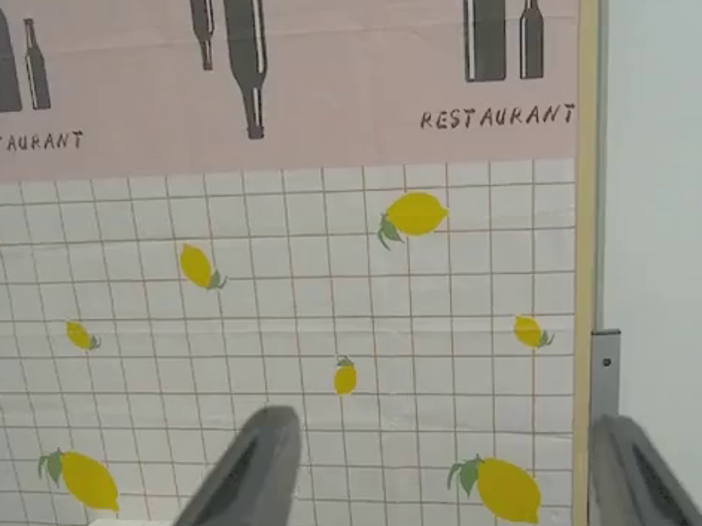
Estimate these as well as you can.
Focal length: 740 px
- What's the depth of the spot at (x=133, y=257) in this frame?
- Approximately 992 mm.
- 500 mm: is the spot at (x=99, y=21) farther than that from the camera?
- Yes
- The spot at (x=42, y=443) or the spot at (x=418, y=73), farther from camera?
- It's the spot at (x=42, y=443).
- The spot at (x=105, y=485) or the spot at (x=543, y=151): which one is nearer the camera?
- Closer: the spot at (x=543, y=151)
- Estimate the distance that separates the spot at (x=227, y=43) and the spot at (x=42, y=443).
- About 615 mm.
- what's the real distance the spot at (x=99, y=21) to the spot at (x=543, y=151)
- Looks like 552 mm.
